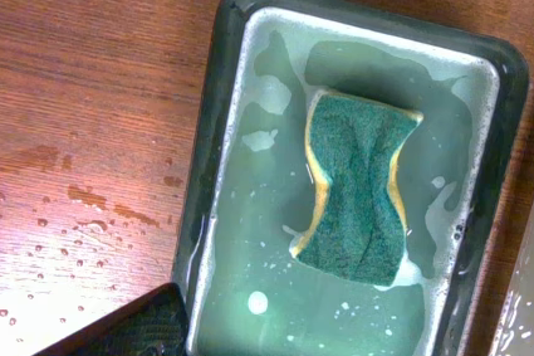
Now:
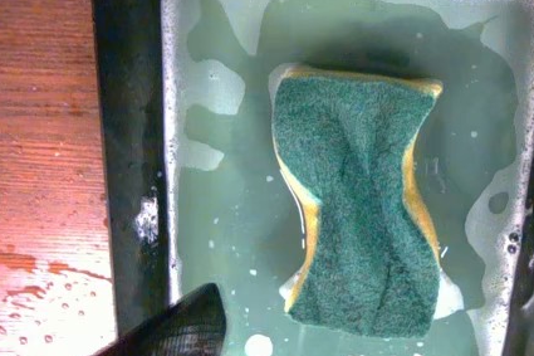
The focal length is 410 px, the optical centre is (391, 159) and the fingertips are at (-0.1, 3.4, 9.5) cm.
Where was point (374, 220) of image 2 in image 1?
[366, 199]
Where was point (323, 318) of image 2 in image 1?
[320, 264]
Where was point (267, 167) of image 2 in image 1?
[294, 154]
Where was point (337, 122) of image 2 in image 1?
[352, 128]
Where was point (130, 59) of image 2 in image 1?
[222, 66]
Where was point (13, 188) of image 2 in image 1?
[103, 144]
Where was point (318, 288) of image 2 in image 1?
[320, 242]
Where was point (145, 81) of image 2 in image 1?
[226, 82]
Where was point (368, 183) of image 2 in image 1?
[366, 172]
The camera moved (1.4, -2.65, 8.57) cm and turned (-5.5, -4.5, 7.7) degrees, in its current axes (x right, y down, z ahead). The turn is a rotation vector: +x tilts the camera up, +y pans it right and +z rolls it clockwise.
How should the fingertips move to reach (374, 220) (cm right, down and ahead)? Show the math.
In image 1: (366, 199)
Lens distortion: small
Corrected for the turn = (366, 199) rotated by (5.5, 4.5, -7.7) degrees = (401, 160)
Parallax in y = 160 - 220 = -60 px
Pixels from centre = 160 - 159 = 1 px
Depth = (focal length * move down - pixels from centre * move ahead) / parallax = (410 * (-2.65) - 1 * 8.57) / (-60) = (-1086.5 - 8.57) / (-60) = -1095.07 / (-60) = 18.3 cm
Right of the camera = (x - centre x) * depth / focal length = (374 - 391) * 18.3 / 410 = -0.8 cm
Down from the camera = (y - centre y) * depth / focal length = (220 - 159) * 18.3 / 410 = 2.7 cm
From the fingertips = (right, down, depth) - fingertips = (-0.8, 2.7, 18.3) - (-0.1, 3.4, 9.5) = (-0.7, -0.7, 8.8) cm
Between the fingers? no
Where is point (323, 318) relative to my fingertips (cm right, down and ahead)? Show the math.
In image 1: (320, 264)
Lens distortion: small
Corrected for the turn = (320, 264) rotated by (5.5, 4.5, -7.7) degrees = (365, 228)
Parallax in y = 228 - 318 = -90 px
Pixels from centre = 228 - 159 = 69 px
Depth = (focal length * move down - pixels from centre * move ahead) / parallax = (410 * (-2.65) - 69 * 8.57) / (-90) = (-1086.5 - 591.33) / (-90) = -1677.83 / (-90) = 18.6 cm
Right of the camera = (x - centre x) * depth / focal length = (323 - 391) * 18.6 / 410 = -3.1 cm
Down from the camera = (y - centre y) * depth / focal length = (318 - 159) * 18.6 / 410 = 7.2 cm
From the fingertips = (right, down, depth) - fingertips = (-3.1, 7.2, 18.6) - (-0.1, 3.4, 9.5) = (-3.0, 3.8, 9.1) cm
Between the fingers? no
